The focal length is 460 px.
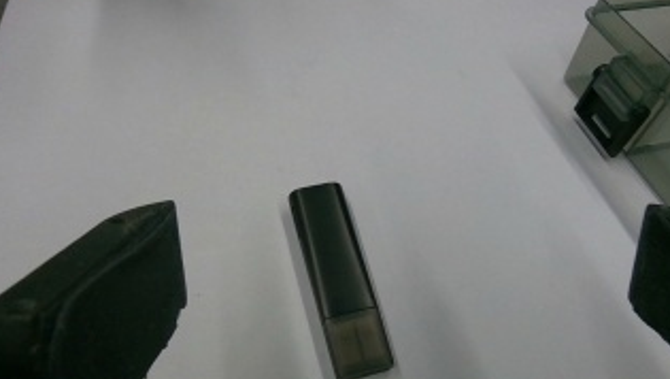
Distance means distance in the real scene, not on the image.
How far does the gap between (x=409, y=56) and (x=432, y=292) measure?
0.388 feet

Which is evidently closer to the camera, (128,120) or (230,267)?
(230,267)

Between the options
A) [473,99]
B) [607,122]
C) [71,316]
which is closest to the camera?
[71,316]

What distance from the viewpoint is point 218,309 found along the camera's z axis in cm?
14.0

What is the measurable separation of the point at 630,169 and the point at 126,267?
0.594 feet

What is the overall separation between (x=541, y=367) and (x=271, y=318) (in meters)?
0.080

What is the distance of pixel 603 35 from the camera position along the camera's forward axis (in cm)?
17.1

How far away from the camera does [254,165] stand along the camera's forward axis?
0.570ft

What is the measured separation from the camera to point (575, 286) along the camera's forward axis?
14.4 cm

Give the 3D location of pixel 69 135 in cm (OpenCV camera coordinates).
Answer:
(-10.1, -2.1, 18.2)

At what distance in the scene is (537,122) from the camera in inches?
7.42

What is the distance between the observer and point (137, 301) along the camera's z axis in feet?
0.233

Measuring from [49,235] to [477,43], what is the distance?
0.194 meters

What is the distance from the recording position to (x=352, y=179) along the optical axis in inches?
6.68

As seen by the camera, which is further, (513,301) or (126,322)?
(513,301)

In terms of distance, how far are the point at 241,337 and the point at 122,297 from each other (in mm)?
73

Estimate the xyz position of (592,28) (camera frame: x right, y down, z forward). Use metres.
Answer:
(0.104, -0.065, 0.178)

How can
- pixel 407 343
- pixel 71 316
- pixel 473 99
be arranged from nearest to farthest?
1. pixel 71 316
2. pixel 407 343
3. pixel 473 99

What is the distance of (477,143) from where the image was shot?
7.13 inches

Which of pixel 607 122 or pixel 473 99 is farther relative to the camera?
pixel 473 99

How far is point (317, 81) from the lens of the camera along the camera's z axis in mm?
202

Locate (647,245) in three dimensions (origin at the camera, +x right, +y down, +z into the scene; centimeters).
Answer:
(5.5, 1.0, 7.8)

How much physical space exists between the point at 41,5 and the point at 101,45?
0.161 ft
